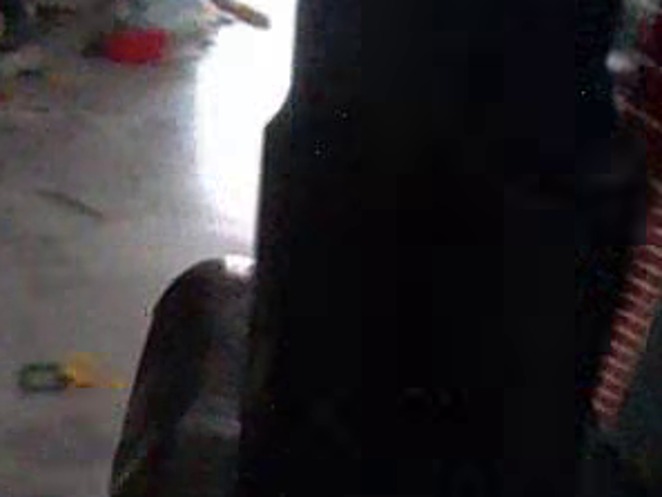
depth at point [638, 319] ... 884 mm
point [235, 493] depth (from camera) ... 63 mm
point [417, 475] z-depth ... 57 mm
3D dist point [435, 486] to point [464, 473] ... 2 mm
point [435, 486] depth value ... 57 mm
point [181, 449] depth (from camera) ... 65 mm
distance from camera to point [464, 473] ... 57 mm
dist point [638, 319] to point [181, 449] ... 877 mm
